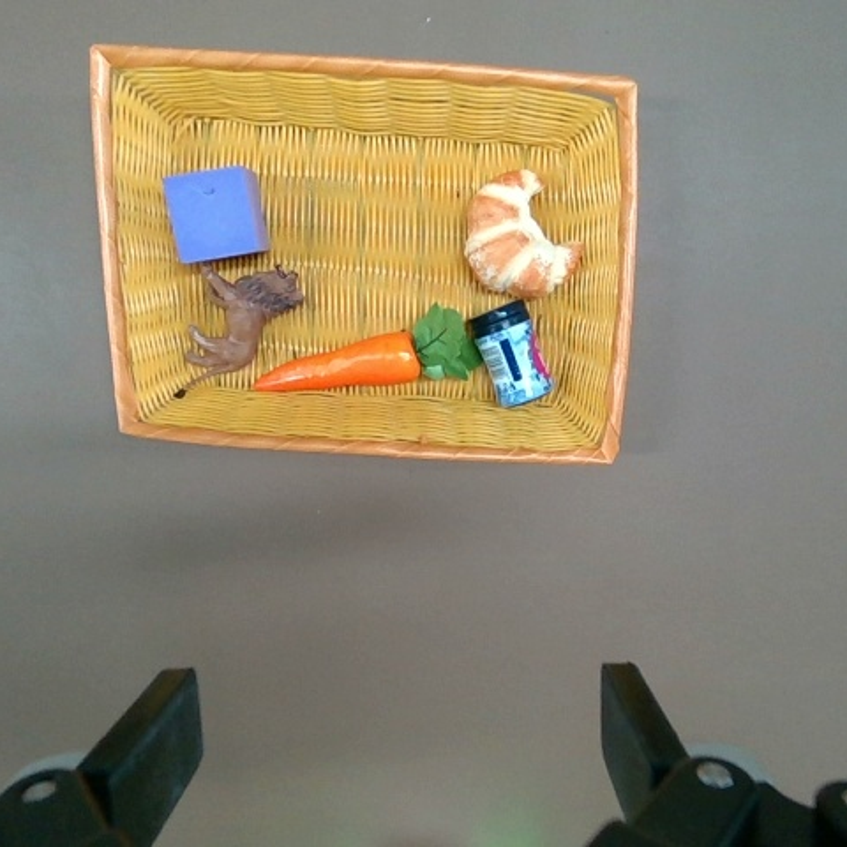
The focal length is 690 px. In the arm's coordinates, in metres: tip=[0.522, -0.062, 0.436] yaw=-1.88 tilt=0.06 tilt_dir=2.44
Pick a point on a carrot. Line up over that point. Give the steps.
Carrot: at (343, 364)
Spot straight below the gripper: (442, 413)
Gap right in the picture ≈ -0.080 m
Gap up in the picture ≈ 0.041 m
Picture right, in the arm's axes = (cos(yaw), sin(yaw)) = (cos(-1.88), sin(-1.88)) = (-0.304, -0.953)
Picture up, in the arm's axes = (-sin(yaw), cos(yaw)) = (0.953, -0.304)
Move = gap right * picture right + gap up * picture up = -0.080 * (-0.304, -0.953) + 0.041 * (0.953, -0.304) = (0.063, 0.064) m
Target = tip + move = (0.522, -0.062) + (0.063, 0.064) = (0.585, 0.002) m
Distance to move = sqrt(0.063^2 + 0.064^2) = 0.090 m
Lined up already (within 0.02 m)? 0.090 >= 0.02, so no
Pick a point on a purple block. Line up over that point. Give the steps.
Purple block: at (216, 214)
Spot straight below the gripper: (442, 413)
Gap right in the picture ≈ -0.165 m
Gap up in the picture ≈ 0.157 m
Picture right, in the arm's axes = (cos(yaw), sin(yaw)) = (cos(-1.88), sin(-1.88)) = (-0.304, -0.953)
Picture up, in the arm's axes = (-sin(yaw), cos(yaw)) = (0.953, -0.304)
Move = gap right * picture right + gap up * picture up = -0.165 * (-0.304, -0.953) + 0.157 * (0.953, -0.304) = (0.200, 0.110) m
Target = tip + move = (0.522, -0.062) + (0.200, 0.110) = (0.722, 0.048) m
Distance to move = sqrt(0.200^2 + 0.110^2) = 0.228 m
Lined up already (within 0.02 m)? 0.228 >= 0.02, so no
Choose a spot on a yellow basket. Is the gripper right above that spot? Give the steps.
Yellow basket: at (595, 230)
Spot straight below the gripper: (442, 413)
Gap right in the picture ≈ 0.123 m
Gap up in the picture ≈ 0.145 m
Picture right, in the arm's axes = (cos(yaw), sin(yaw)) = (cos(-1.88), sin(-1.88)) = (-0.304, -0.953)
Picture up, in the arm's axes = (-sin(yaw), cos(yaw)) = (0.953, -0.304)
Move = gap right * picture right + gap up * picture up = 0.123 * (-0.304, -0.953) + 0.145 * (0.953, -0.304) = (0.101, -0.161) m
Target = tip + move = (0.522, -0.062) + (0.101, -0.161) = (0.623, -0.223) m
Distance to move = sqrt(0.101^2 + (-0.161)^2) = 0.190 m
Lined up (within 0.02 m)? 0.190 >= 0.02, so no
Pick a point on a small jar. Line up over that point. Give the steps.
Small jar: at (510, 352)
Spot straight below the gripper: (442, 413)
Gap right in the picture ≈ 0.055 m
Gap up in the picture ≈ 0.051 m
Picture right, in the arm's axes = (cos(yaw), sin(yaw)) = (cos(-1.88), sin(-1.88)) = (-0.304, -0.953)
Picture up, in the arm's axes = (-sin(yaw), cos(yaw)) = (0.953, -0.304)
Move = gap right * picture right + gap up * picture up = 0.055 * (-0.304, -0.953) + 0.051 * (0.953, -0.304) = (0.032, -0.068) m
Target = tip + move = (0.522, -0.062) + (0.032, -0.068) = (0.554, -0.130) m
Distance to move = sqrt(0.032^2 + (-0.068)^2) = 0.075 m
Lined up already (within 0.02 m)? 0.075 >= 0.02, so no
